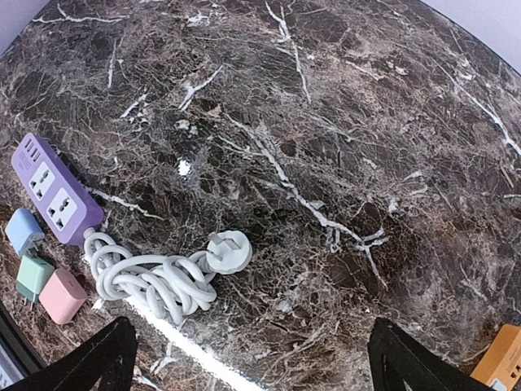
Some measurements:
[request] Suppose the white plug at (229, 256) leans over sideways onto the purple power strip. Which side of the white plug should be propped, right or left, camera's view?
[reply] Left
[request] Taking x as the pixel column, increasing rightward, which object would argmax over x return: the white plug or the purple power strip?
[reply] The white plug
